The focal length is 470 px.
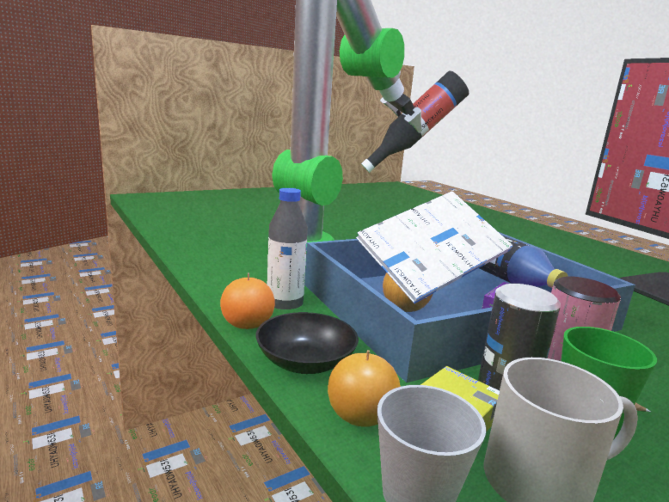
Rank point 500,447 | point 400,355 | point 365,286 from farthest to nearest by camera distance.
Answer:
point 365,286 → point 400,355 → point 500,447

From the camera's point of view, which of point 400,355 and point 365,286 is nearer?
point 400,355

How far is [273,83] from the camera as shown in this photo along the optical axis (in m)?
1.447

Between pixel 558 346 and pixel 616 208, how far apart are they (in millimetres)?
558

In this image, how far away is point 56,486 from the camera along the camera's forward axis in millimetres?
1309

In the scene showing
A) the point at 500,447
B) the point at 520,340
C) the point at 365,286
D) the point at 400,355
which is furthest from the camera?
the point at 365,286

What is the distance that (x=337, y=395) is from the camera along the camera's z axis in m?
0.447

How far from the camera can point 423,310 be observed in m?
0.727

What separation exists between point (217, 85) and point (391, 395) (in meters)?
1.199

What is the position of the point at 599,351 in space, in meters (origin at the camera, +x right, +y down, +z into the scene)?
(0.276, 0.104, 0.490)

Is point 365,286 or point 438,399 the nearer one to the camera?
point 438,399

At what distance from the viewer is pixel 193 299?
2.344 feet

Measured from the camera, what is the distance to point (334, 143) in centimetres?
163.4

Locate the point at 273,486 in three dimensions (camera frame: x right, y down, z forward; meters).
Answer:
(-0.178, 0.683, 1.365)

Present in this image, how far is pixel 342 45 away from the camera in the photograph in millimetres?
959

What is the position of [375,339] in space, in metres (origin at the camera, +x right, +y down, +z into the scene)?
(0.052, 0.113, 0.600)

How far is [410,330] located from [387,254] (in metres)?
0.174

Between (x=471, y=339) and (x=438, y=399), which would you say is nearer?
(x=438, y=399)

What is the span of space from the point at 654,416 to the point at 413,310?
0.312 meters

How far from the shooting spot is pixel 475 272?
907mm

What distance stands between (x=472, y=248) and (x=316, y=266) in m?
0.239

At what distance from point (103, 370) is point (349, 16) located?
1.616 metres

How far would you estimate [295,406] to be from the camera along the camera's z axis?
49.0 centimetres
